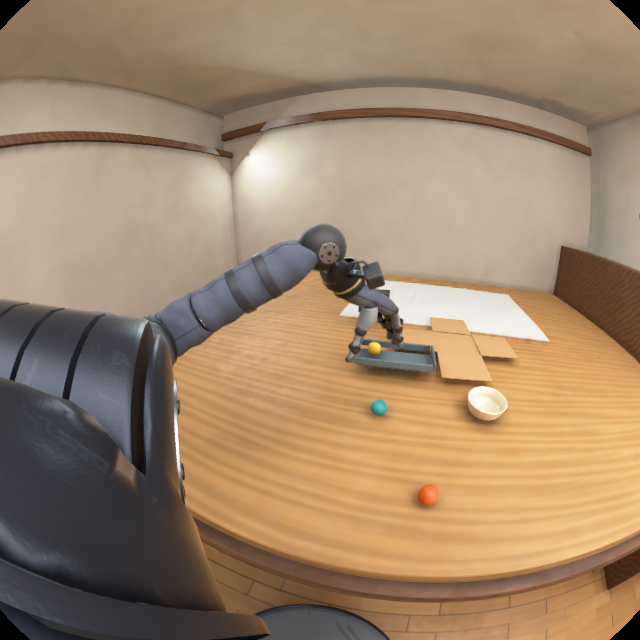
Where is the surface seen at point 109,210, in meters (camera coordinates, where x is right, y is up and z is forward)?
(-1.111, 0.578, 0.970)

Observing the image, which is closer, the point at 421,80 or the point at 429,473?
the point at 429,473

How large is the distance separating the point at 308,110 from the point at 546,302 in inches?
87.36

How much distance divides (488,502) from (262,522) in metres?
0.406

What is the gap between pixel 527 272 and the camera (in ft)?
4.969

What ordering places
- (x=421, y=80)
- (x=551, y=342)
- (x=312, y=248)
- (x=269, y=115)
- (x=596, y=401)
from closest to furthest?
(x=312, y=248) < (x=596, y=401) < (x=551, y=342) < (x=421, y=80) < (x=269, y=115)

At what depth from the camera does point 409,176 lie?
5.100ft

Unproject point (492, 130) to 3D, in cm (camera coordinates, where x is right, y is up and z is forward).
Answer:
(122.2, 134.3, 120.6)

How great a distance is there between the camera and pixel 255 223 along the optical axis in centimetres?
203.1

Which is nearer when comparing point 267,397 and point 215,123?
point 267,397

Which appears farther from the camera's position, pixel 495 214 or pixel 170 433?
pixel 495 214

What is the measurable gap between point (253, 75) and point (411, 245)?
1725 millimetres

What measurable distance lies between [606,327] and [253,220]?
2.655 meters

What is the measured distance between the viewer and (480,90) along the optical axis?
1.153 meters

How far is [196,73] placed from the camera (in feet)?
3.371

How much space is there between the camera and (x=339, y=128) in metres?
1.543

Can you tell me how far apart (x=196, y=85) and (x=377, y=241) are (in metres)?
1.843

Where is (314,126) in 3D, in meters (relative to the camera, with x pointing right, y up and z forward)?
(-0.041, 1.455, 1.581)

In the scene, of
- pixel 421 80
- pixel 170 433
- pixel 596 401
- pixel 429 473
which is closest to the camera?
pixel 170 433

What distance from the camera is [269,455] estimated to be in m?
0.482

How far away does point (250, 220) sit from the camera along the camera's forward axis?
6.668 feet

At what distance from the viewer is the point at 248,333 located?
102.5 cm

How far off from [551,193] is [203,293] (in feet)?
7.414
